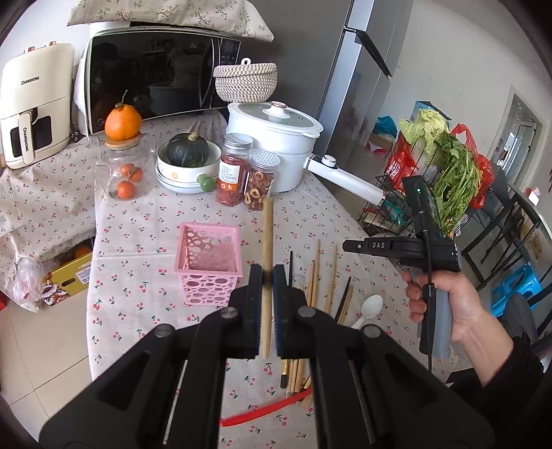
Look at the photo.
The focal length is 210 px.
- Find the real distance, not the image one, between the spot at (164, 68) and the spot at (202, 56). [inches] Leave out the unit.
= 4.7
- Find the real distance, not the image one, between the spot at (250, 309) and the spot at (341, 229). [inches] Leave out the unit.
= 17.6
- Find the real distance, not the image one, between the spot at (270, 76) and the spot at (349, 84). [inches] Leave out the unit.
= 10.6
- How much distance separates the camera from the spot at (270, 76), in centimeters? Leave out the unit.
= 44.8
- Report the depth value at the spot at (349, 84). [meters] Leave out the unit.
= 0.531
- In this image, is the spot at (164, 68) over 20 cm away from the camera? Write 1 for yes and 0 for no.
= 1
